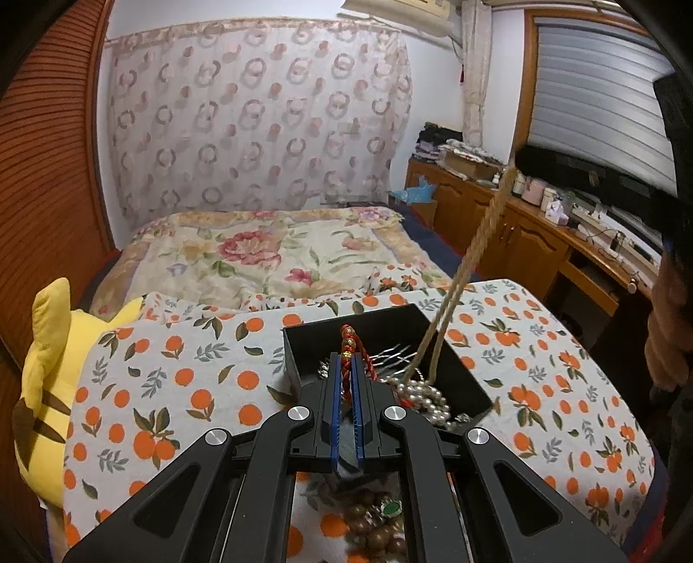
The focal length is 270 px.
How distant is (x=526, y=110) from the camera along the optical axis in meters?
1.235

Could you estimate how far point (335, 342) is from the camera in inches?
9.29

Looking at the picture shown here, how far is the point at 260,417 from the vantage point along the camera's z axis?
200 mm

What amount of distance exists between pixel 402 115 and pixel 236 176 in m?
1.370

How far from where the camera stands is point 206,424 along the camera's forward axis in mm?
184

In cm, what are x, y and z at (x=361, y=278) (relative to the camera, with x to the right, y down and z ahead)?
(5.0, -5.4, 88.0)

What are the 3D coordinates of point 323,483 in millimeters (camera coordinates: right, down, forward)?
(-17, 140, 163)

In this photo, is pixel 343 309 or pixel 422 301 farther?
pixel 422 301

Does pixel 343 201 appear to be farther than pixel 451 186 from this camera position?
Yes

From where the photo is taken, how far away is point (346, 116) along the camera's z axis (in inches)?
65.38

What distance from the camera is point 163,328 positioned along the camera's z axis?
0.842ft

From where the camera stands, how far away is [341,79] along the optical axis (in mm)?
1467

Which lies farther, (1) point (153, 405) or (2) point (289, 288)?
(2) point (289, 288)

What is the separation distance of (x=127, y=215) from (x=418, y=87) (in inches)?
99.14

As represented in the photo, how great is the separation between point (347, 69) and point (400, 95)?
0.480m

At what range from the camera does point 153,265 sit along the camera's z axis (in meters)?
0.752

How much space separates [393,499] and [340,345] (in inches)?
5.63

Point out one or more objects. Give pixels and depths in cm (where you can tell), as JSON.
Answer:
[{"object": "brown bead bracelet", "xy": [373, 531]}, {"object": "yellow plush toy", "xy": [41, 386]}, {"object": "black jewelry box", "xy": [472, 383], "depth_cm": 18.7}, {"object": "pearl strand", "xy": [422, 396]}, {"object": "necklace", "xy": [466, 269]}, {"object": "floral bedspread", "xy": [269, 256], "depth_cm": 94.9}]
